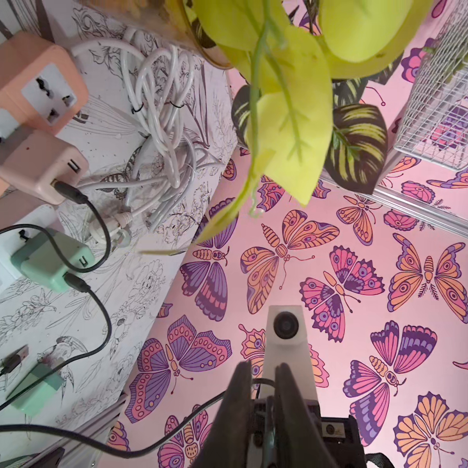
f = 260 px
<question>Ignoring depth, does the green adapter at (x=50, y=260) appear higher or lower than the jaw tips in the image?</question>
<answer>higher</answer>
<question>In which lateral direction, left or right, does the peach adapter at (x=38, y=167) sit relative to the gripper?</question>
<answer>left</answer>
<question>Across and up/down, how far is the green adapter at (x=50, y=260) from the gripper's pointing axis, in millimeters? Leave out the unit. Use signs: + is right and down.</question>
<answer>-188, 38</answer>
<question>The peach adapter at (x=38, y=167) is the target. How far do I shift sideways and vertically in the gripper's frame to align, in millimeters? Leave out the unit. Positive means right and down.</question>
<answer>-159, -42</answer>
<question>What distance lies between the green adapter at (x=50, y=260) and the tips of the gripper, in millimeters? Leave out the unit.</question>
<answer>232</answer>
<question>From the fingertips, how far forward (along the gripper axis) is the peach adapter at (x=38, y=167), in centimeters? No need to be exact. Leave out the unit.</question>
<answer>12</answer>
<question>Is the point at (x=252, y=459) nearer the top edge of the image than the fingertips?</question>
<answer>no</answer>
